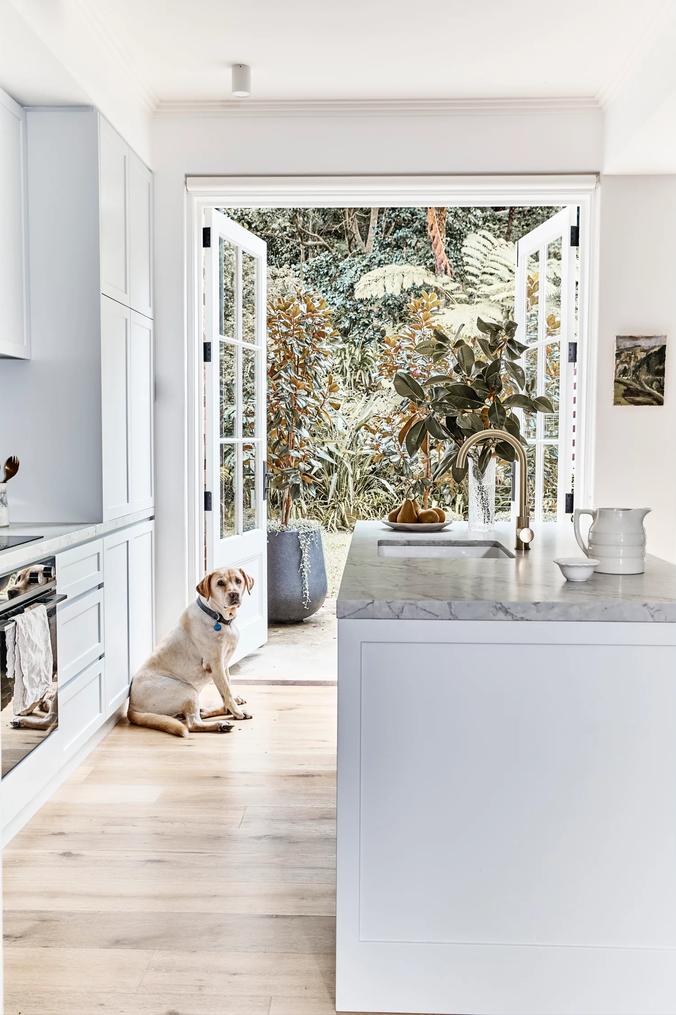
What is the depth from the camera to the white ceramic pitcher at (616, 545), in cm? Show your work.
Edges: (576, 539), (646, 539)
Actual size across the line of sight: about 16.4 cm
Size in the image = 646 - 576 = 70 px
Focal length: about 840 px
Distance from the camera = focal length * actual size / size in the image = 840 * 16.4 / 70 = 196.8 cm
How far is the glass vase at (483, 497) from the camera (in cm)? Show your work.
Edges: (471, 455), (471, 531)
Actual size across the line of sight: about 24.9 cm
Size in the image = 531 - 455 = 76 px
Distance from the camera = focal length * actual size / size in the image = 840 * 24.9 / 76 = 275.2 cm
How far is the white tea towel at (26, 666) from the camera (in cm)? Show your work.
Edges: (24, 611), (33, 708)
Actual size across the line of sight: about 27.9 cm
Size in the image = sqrt((33 - 24)^2 + (708 - 611)^2) = 97 px
Distance from the camera = focal length * actual size / size in the image = 840 * 27.9 / 97 = 241.6 cm
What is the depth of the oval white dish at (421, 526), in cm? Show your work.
Edges: (380, 521), (450, 523)
Actual size across the line of sight: about 24.1 cm
Size in the image = sqrt((450 - 380)^2 + (523 - 521)^2) = 70 px
Distance from the camera = focal length * actual size / size in the image = 840 * 24.1 / 70 = 289.2 cm
